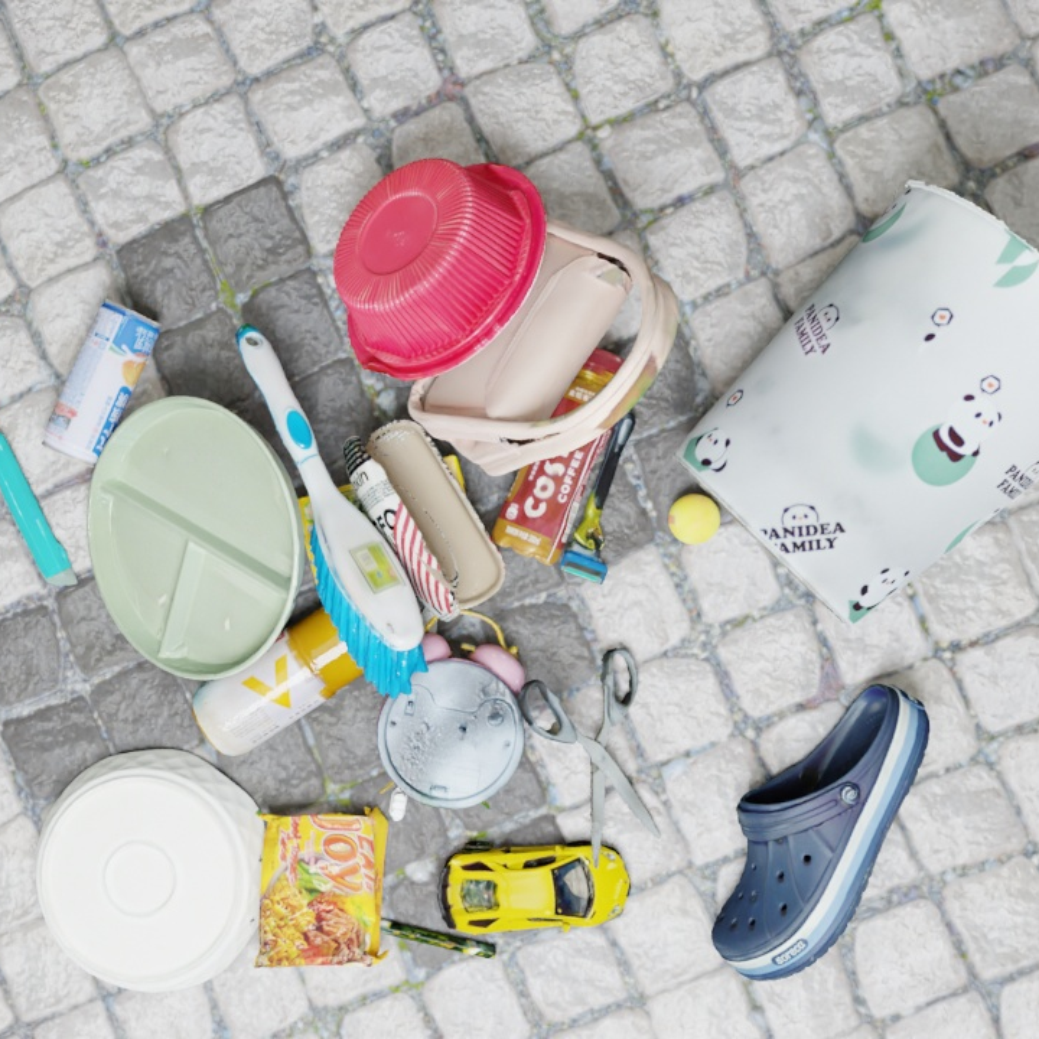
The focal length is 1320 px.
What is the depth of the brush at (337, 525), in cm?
103.8
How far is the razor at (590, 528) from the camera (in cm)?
107.6
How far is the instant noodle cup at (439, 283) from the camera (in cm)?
102.4
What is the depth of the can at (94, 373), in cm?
111.3
